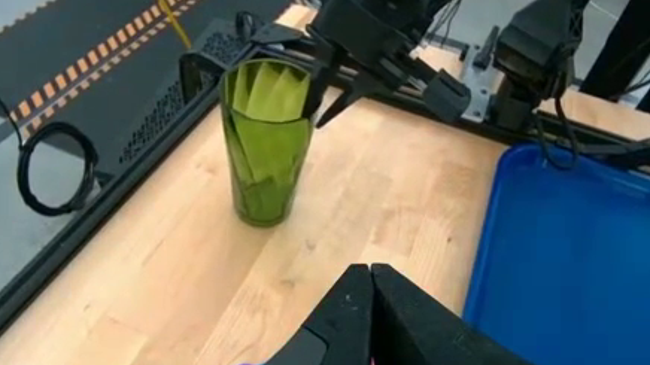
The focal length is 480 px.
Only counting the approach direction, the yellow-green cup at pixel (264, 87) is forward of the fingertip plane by 35.0 cm.
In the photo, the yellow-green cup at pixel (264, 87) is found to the left of the gripper.
